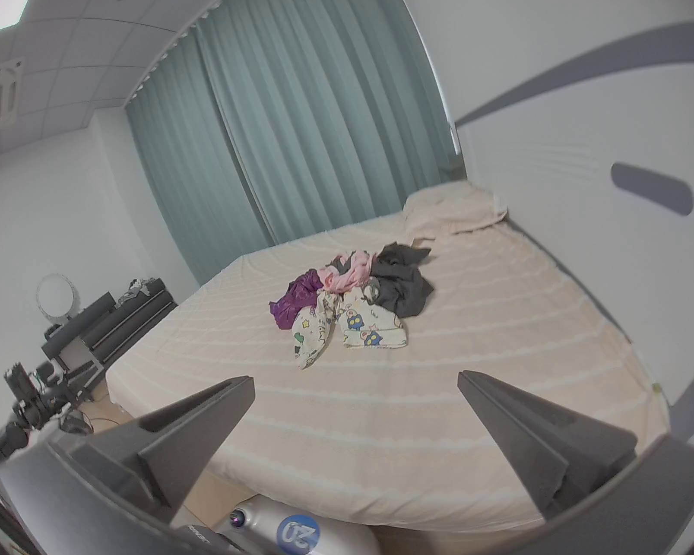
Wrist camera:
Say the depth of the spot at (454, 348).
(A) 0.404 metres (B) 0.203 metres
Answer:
(A)
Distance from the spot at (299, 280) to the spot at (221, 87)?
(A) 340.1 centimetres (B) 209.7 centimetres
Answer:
(B)
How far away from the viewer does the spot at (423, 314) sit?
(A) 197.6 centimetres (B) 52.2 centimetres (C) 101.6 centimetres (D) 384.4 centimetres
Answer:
(B)
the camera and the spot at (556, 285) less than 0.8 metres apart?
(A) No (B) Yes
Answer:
(B)
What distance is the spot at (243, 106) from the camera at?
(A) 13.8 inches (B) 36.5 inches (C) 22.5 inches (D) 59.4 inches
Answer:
(D)
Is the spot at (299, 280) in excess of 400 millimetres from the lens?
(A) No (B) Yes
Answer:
(B)
